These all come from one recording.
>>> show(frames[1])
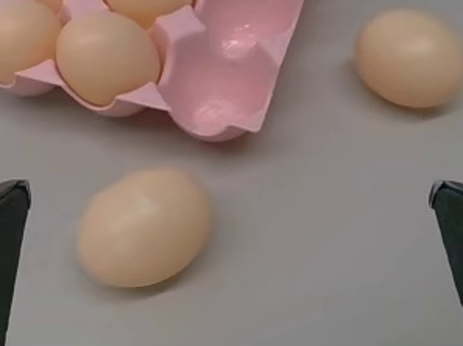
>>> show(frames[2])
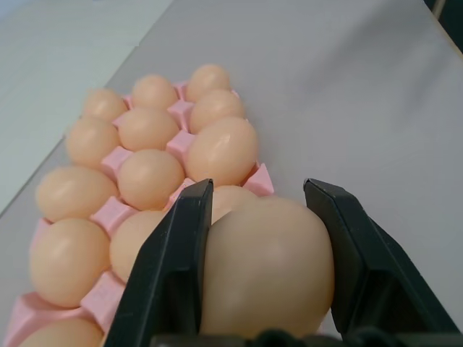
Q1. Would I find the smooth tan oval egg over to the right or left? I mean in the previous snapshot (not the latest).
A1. Left

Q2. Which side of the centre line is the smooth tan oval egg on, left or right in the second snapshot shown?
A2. Left

